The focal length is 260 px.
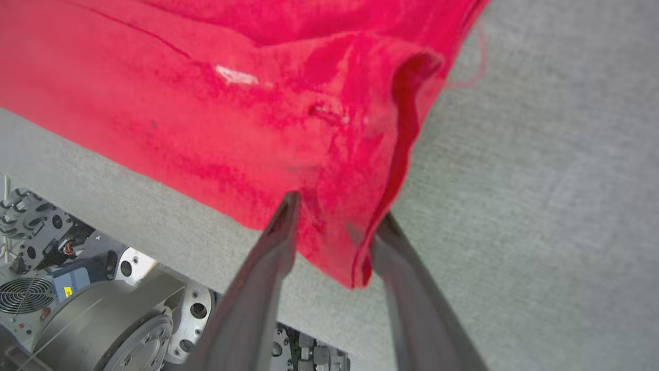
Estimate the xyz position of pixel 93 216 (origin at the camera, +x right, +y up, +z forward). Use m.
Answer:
(-0.154, -0.020, 0.162)

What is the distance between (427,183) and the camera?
109mm

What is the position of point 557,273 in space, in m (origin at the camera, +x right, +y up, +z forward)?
(0.097, -0.038, 0.107)

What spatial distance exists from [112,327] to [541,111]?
44.1cm

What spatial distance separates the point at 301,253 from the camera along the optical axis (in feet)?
0.414

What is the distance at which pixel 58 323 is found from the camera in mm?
289

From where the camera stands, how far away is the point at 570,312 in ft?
0.361

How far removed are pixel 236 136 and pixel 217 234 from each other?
0.188 feet

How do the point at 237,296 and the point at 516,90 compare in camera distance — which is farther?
the point at 516,90

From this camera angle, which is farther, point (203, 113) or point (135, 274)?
point (135, 274)

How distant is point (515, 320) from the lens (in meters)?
0.115

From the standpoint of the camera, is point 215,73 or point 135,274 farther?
point 135,274

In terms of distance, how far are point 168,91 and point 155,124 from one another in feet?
0.062

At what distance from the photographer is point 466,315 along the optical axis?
0.119 m

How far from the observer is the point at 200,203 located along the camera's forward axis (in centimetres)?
13.5

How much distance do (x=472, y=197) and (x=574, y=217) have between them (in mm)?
41

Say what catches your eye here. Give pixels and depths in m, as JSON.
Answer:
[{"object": "garment", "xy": [203, 102], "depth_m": 0.117}]

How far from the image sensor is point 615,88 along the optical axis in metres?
0.089
